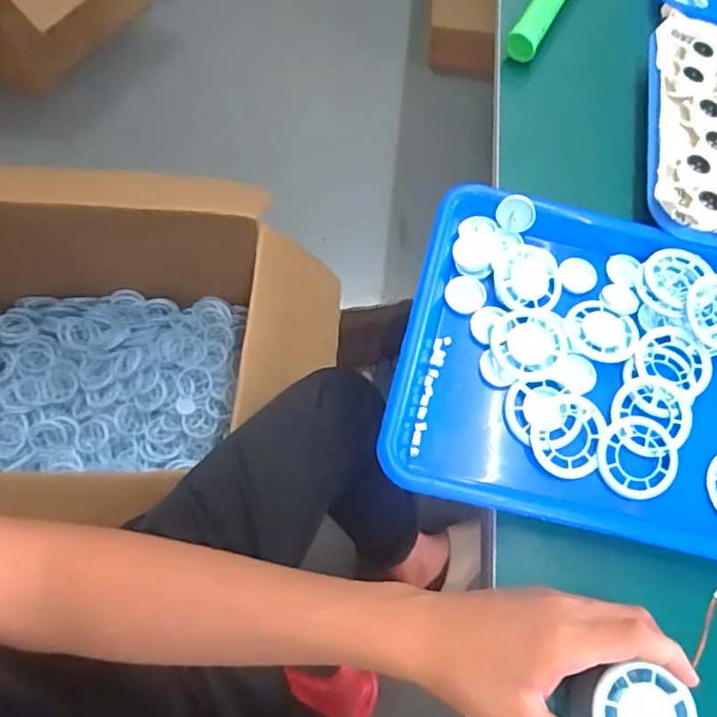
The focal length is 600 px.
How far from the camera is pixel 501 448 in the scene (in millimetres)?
415

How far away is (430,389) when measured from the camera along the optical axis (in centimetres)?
43.2

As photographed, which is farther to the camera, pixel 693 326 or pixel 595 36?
pixel 595 36

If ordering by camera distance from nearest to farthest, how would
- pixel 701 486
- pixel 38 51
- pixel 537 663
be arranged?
1. pixel 537 663
2. pixel 701 486
3. pixel 38 51

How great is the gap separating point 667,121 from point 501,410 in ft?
1.092

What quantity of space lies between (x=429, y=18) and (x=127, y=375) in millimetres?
1147

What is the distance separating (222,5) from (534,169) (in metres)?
1.272

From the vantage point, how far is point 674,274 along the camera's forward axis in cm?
45.0

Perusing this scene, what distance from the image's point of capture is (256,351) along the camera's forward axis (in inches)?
34.45

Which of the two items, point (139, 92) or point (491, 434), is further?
point (139, 92)

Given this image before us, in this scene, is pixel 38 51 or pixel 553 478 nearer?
pixel 553 478

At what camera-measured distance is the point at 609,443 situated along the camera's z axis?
403 millimetres

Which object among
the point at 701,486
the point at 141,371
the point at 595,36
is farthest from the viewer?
the point at 141,371

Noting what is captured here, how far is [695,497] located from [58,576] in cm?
40.5

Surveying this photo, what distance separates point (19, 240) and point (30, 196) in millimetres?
148

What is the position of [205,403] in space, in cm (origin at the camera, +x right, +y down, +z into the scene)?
(-24.4, 7.9, 108.8)

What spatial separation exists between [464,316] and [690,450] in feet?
0.636

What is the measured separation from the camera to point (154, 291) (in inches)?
45.30

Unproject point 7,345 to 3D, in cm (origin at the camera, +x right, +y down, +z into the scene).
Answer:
(-58.4, -1.9, 116.7)

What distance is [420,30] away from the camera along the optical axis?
157.1 centimetres

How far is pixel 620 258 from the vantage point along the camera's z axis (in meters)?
0.470

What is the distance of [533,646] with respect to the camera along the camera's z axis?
0.996ft

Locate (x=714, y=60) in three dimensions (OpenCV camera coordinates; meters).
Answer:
(0.346, -0.287, 0.531)
